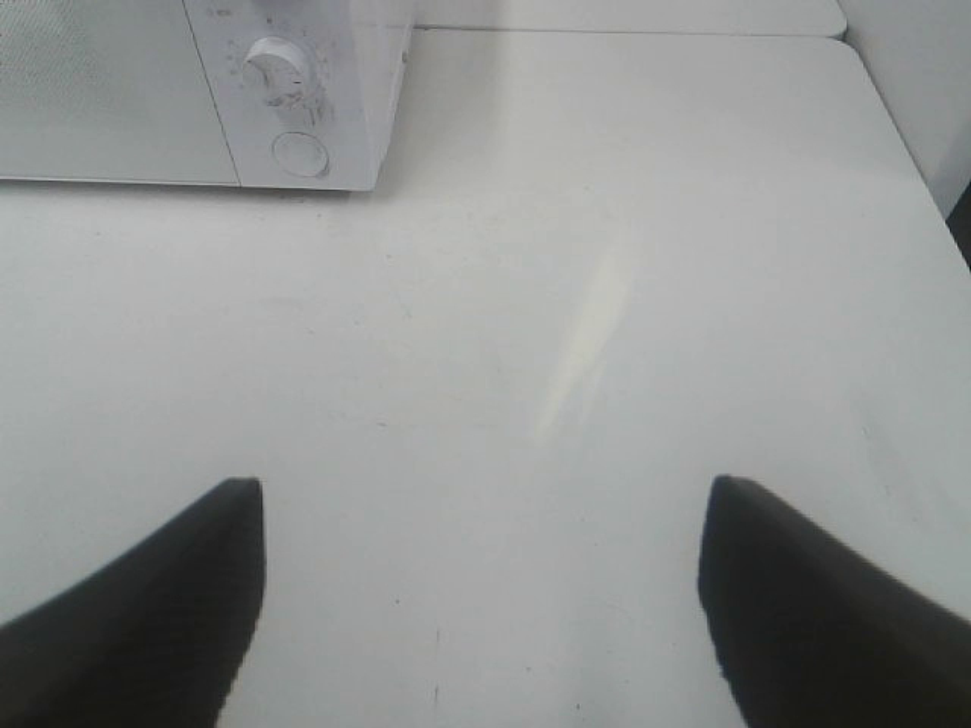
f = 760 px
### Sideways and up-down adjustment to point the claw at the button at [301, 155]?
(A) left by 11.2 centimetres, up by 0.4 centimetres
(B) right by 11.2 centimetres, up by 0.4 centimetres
(A) left by 11.2 centimetres, up by 0.4 centimetres

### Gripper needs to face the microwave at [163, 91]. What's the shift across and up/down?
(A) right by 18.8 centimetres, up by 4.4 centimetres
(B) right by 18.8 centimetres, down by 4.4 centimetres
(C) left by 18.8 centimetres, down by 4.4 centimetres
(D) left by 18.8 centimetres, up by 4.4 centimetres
(D) left by 18.8 centimetres, up by 4.4 centimetres

